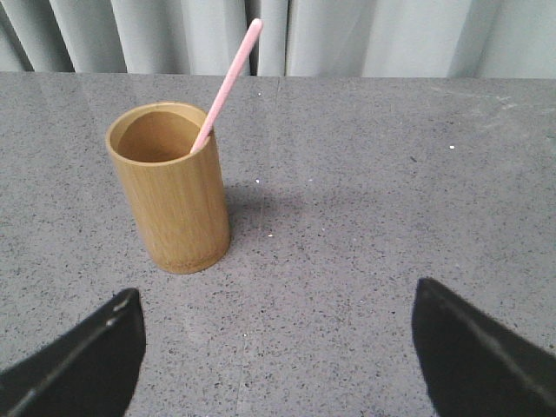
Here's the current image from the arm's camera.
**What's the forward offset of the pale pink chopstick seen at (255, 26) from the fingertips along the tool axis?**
17.4cm

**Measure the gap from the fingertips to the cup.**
20.7cm

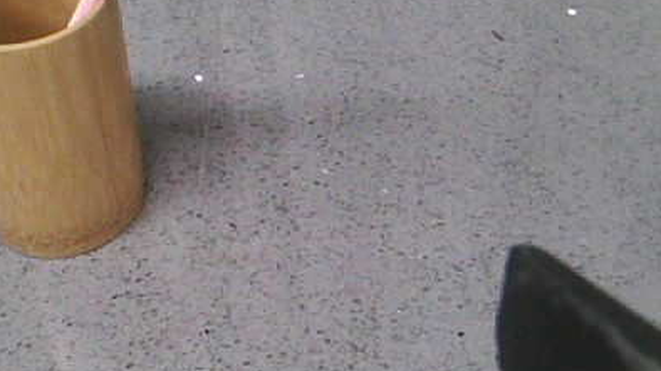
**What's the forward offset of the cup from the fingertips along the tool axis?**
18.9cm

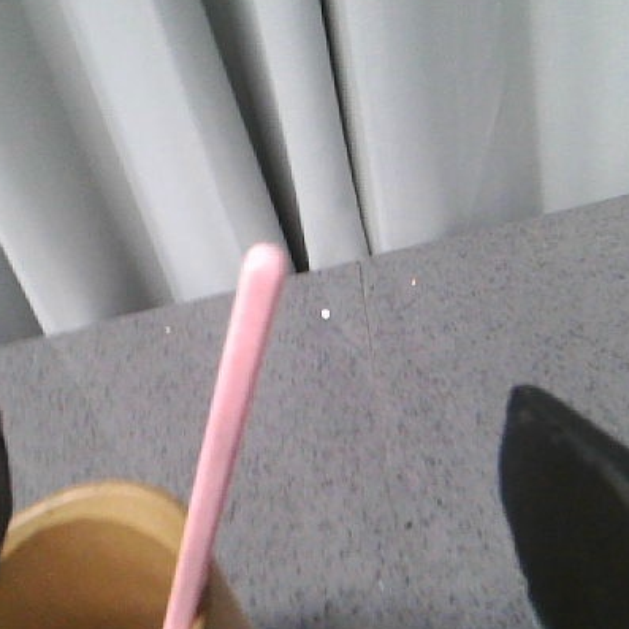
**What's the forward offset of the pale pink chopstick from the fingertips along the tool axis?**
2.1cm

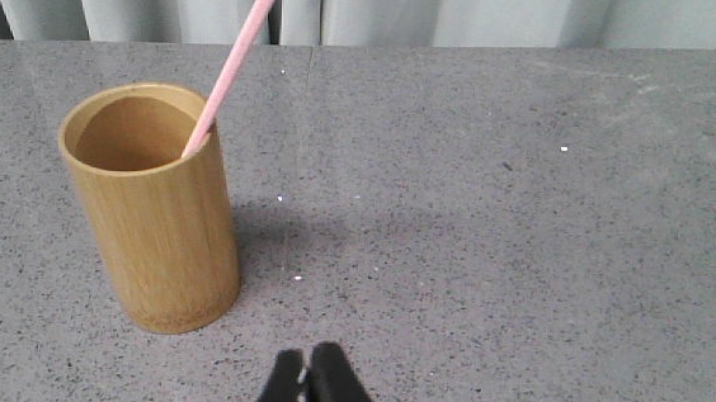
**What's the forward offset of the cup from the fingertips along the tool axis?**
19.0cm

